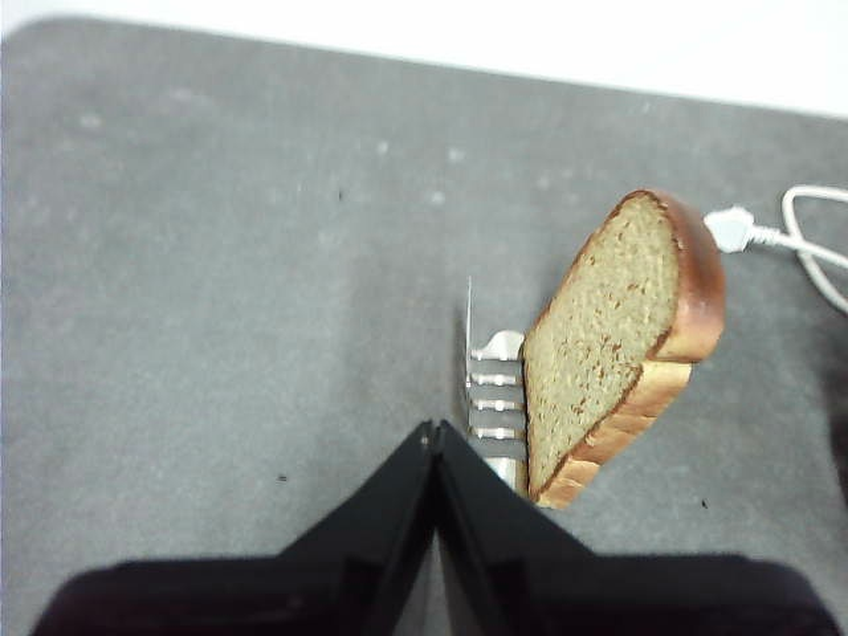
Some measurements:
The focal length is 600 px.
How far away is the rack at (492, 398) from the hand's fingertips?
Approximately 21.8 centimeters
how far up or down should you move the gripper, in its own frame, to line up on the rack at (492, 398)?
Down 9.3 centimeters
